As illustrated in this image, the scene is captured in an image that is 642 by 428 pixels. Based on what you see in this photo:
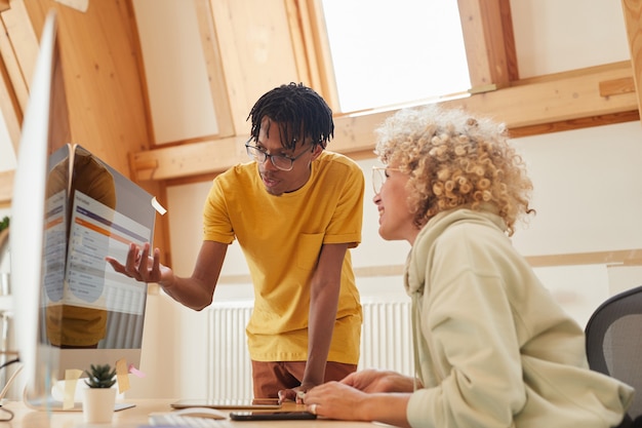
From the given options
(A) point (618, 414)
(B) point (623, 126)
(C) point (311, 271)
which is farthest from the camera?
(B) point (623, 126)

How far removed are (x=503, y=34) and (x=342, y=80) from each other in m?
1.08

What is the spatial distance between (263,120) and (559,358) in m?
1.22

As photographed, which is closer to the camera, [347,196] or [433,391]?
[433,391]

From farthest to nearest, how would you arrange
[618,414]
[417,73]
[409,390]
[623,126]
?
[417,73] → [623,126] → [409,390] → [618,414]

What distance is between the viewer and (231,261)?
4.66m

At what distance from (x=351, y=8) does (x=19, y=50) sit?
1831 mm

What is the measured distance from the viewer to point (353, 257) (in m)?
4.29

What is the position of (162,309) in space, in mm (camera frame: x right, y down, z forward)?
(-960, 578, 4742)

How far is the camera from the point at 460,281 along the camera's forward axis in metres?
1.25

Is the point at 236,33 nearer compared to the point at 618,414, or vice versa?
the point at 618,414

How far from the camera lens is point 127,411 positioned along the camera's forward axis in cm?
168

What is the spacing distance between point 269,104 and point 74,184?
94cm

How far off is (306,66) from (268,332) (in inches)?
102

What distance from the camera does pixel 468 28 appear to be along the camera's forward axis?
3.80 metres

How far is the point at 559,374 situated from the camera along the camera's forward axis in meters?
1.26

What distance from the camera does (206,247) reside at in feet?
7.61

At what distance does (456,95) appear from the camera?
13.7ft

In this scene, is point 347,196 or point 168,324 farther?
point 168,324

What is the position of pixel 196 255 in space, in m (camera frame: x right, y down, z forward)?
(-0.75, 0.25, 4.72)

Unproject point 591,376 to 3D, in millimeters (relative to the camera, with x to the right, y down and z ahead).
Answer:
(433, 259, 1254)

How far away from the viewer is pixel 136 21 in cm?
488

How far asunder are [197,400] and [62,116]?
1103 mm
